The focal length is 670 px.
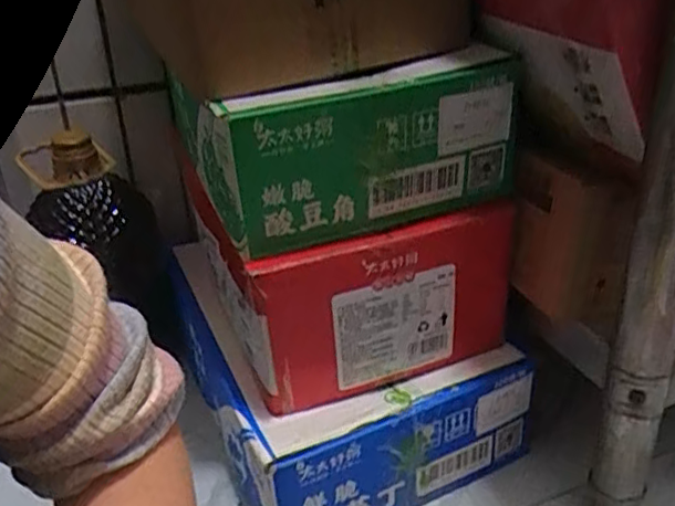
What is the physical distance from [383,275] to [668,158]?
9.23 inches

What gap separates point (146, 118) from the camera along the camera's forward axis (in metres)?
0.798

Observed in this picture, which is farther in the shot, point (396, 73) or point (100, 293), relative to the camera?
point (396, 73)

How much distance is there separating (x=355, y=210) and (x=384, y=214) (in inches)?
1.08

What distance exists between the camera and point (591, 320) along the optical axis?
0.604m

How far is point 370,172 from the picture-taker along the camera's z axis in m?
0.533

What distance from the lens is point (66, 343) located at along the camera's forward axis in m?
0.299

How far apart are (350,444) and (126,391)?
29.7cm

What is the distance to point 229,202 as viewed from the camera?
0.538 m

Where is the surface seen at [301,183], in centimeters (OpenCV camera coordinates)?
(-2.8, -5.3, 52.0)

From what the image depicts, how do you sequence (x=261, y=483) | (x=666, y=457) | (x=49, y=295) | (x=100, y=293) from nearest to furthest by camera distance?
(x=49, y=295)
(x=100, y=293)
(x=261, y=483)
(x=666, y=457)

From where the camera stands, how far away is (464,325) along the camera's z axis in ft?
2.098

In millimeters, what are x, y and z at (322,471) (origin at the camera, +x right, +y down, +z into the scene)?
(-13, 189, 584)

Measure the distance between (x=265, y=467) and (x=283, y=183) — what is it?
0.239 metres

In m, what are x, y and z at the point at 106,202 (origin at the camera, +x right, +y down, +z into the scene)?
(-0.248, -0.054, 0.723)

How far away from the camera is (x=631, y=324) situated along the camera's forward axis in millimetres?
571

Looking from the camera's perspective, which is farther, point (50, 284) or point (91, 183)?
point (91, 183)

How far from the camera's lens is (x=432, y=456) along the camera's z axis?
2.118ft

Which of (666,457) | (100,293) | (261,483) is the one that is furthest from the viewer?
(666,457)

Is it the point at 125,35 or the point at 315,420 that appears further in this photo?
the point at 125,35

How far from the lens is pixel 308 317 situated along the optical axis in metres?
0.566

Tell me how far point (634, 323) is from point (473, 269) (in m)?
0.142

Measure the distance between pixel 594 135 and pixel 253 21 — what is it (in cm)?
28.7
